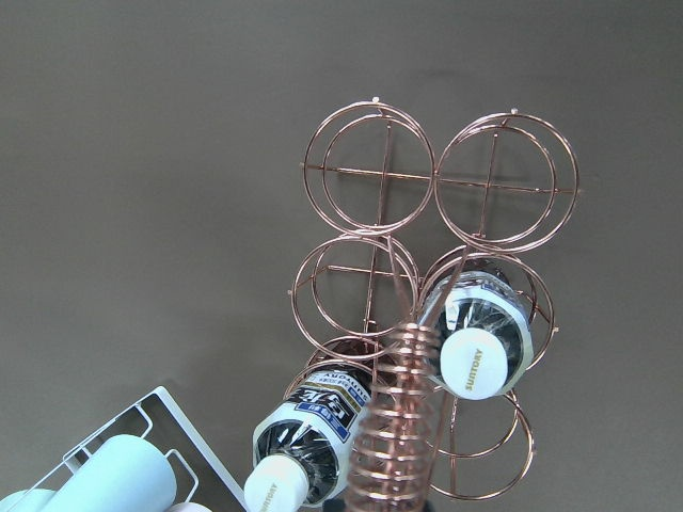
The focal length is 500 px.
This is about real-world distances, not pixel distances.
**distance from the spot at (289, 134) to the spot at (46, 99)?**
Roughly 23.2 cm

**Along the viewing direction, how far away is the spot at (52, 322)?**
Roughly 48.3 cm

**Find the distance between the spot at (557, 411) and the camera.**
Roughly 44.9 cm

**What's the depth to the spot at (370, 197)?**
Roughly 44.5 cm

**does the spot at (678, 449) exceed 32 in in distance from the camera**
No

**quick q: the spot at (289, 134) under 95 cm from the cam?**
Yes

